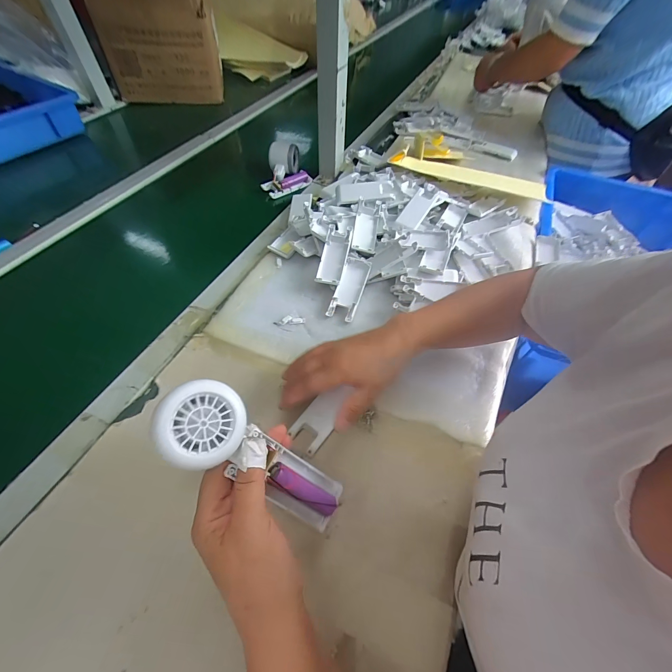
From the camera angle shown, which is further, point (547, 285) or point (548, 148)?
point (548, 148)

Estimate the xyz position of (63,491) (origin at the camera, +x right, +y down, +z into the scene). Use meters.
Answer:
(-0.278, 0.159, 0.325)

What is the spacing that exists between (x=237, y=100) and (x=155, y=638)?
4.293 feet

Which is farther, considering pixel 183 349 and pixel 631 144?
pixel 631 144

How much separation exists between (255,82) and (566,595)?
4.475ft

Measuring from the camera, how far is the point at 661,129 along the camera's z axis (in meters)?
0.674

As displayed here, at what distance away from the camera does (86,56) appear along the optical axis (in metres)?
0.774

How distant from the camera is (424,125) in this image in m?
0.798

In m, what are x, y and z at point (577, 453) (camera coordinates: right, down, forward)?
(0.157, 0.076, 0.206)

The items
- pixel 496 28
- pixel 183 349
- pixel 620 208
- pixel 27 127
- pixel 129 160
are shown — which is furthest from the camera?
pixel 496 28

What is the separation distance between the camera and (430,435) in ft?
1.229

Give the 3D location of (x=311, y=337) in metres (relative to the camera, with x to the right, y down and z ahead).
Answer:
(-0.034, 0.001, 0.447)

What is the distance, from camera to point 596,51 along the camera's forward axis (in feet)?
2.129

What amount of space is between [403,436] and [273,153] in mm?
611

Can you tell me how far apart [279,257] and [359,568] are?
0.429 m

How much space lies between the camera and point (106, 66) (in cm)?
79.9

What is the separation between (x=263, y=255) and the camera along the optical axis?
1.753 feet

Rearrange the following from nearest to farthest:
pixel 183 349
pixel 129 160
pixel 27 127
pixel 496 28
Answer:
1. pixel 183 349
2. pixel 27 127
3. pixel 129 160
4. pixel 496 28

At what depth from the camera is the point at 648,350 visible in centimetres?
21.2

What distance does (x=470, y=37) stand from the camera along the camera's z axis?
1350 mm

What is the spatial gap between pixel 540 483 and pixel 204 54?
112.2 centimetres

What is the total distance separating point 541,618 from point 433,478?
0.180 m

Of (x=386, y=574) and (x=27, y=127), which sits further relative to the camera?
(x=27, y=127)
